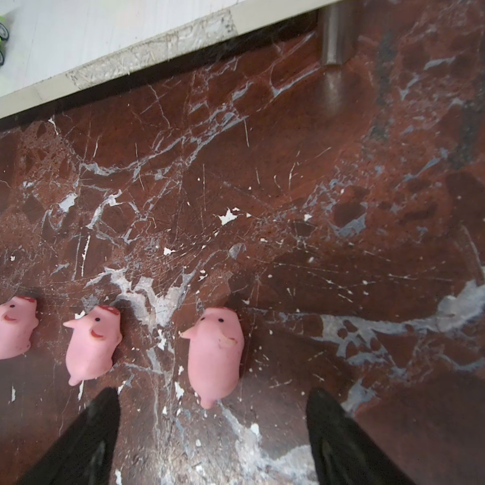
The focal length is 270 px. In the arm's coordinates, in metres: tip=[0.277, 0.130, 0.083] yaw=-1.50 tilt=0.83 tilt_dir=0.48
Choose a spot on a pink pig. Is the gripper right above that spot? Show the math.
Pink pig: pixel (215, 336)
Spot straight below the gripper: (257, 369)
Error right in the image ~ -0.016 m
Error up in the image ~ 0.018 m
Image right, in the arm's axes = (cos(yaw), sin(yaw)) = (cos(-1.50), sin(-1.50)) = (0.071, -0.997)
Image up, in the arm's axes = (-sin(yaw), cos(yaw)) = (0.997, 0.071)
Move = error right * image right + error up * image up = -0.016 * (0.071, -0.997) + 0.018 * (0.997, 0.071) = (0.017, 0.017) m
Goal = tip + move = (0.277, 0.130) + (0.017, 0.017) = (0.294, 0.147) m
Distance to move = sqrt(0.017**2 + 0.017**2) = 0.024 m
Lined up (within 0.02 m)? 0.024 >= 0.02, so no
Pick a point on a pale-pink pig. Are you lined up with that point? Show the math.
Pale-pink pig: pixel (96, 337)
Spot straight below the gripper: (257, 369)
Error right in the image ~ -0.097 m
Error up in the image ~ 0.017 m
Image right, in the arm's axes = (cos(yaw), sin(yaw)) = (cos(-1.50), sin(-1.50)) = (0.071, -0.997)
Image up, in the arm's axes = (-sin(yaw), cos(yaw)) = (0.997, 0.071)
Move = error right * image right + error up * image up = -0.097 * (0.071, -0.997) + 0.017 * (0.997, 0.071) = (0.010, 0.098) m
Goal = tip + move = (0.277, 0.130) + (0.010, 0.098) = (0.287, 0.228) m
Distance to move = sqrt(0.010**2 + 0.098**2) = 0.099 m
Lined up (within 0.02 m)? 0.099 >= 0.02, so no
